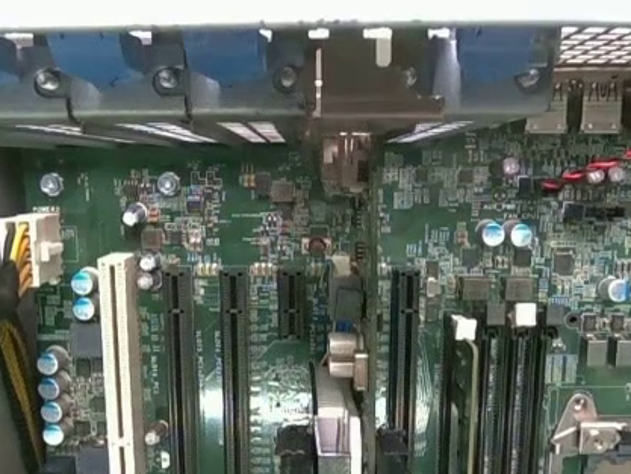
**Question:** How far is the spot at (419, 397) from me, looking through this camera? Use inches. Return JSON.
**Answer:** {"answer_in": 8.6}

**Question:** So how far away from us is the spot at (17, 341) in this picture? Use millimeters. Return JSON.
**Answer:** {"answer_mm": 200}

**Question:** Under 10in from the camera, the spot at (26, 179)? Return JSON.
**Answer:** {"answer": true}

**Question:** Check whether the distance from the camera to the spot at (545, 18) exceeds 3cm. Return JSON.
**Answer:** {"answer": true}

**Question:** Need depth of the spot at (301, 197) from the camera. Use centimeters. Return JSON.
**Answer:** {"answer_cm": 21.3}

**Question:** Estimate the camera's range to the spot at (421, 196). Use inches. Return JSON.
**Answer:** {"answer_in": 8.4}

